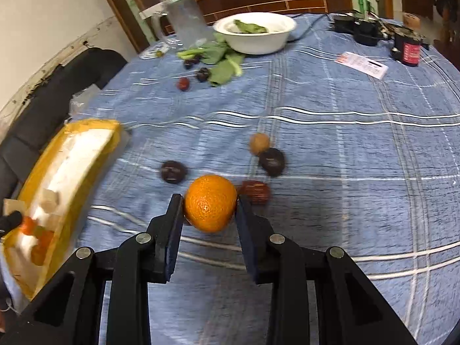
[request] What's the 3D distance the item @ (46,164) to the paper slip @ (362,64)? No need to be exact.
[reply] 59 cm.
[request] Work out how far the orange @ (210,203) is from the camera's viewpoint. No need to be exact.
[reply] 10 cm.
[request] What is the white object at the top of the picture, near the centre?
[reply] A white bowl
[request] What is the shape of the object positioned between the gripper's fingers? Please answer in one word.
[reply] Round
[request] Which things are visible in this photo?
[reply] The photo shows a black gripper, an orange fruit, several small round items, green leaves, a white bowl, a clear pitcher, a yellow-rimmed tray and a paper slip around a blue cloth.
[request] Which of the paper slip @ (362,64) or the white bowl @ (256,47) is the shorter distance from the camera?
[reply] The paper slip.
